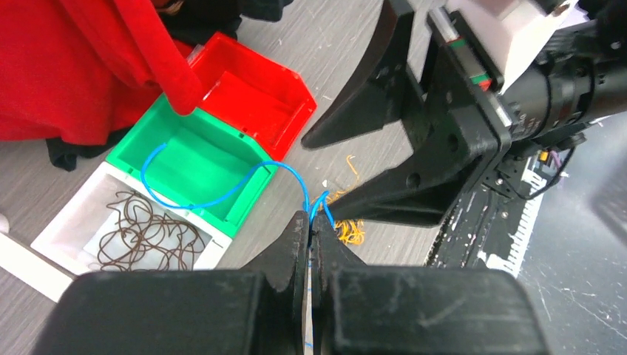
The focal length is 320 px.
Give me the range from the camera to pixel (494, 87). Its depth is about 13.9 cm.
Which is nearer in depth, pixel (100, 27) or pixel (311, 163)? Pixel (100, 27) is closer to the camera.
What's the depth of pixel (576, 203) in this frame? Around 54.5 cm.
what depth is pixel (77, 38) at Estimated at 26.9 cm.
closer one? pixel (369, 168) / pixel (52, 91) That's pixel (52, 91).
